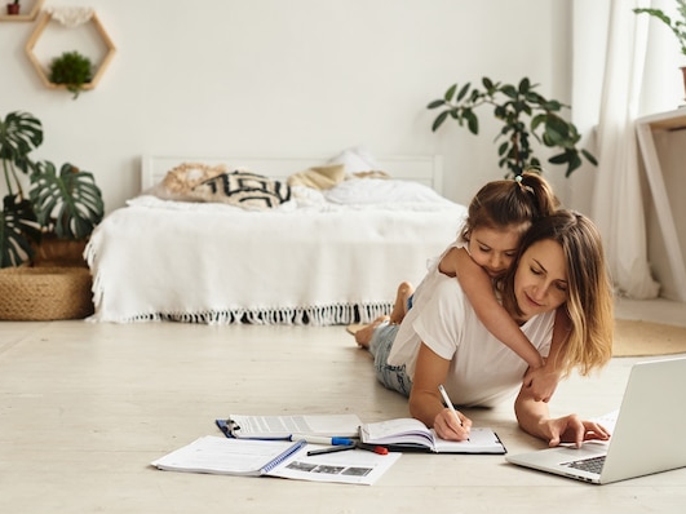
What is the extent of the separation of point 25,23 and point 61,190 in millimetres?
1320

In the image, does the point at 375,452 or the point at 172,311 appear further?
the point at 172,311

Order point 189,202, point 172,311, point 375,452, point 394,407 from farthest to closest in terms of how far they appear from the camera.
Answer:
point 189,202, point 172,311, point 394,407, point 375,452

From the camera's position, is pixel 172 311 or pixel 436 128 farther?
pixel 436 128

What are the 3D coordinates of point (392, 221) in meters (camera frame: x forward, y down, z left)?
(4.43, -0.15, -0.21)

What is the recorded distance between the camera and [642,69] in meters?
5.26

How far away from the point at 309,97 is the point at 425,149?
706mm

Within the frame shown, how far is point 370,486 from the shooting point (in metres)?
2.02

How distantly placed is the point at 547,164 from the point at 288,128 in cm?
145

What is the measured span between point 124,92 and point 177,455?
12.8ft

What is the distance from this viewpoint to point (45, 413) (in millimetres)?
2583

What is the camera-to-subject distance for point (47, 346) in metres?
3.61

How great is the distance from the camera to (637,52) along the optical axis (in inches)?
207

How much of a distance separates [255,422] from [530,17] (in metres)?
3.98

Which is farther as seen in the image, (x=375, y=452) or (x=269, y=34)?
(x=269, y=34)

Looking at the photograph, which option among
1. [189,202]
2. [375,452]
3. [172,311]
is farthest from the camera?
[189,202]

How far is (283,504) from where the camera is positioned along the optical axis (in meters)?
1.90

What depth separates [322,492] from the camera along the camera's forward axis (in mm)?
1972

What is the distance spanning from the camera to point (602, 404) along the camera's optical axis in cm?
280

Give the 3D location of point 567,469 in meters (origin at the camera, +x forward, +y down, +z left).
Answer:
(2.10, 0.42, -0.45)

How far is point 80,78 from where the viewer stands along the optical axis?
5.66 meters

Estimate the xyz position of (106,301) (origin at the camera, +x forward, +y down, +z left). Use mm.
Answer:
(4279, 180, 953)

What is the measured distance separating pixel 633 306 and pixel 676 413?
114 inches
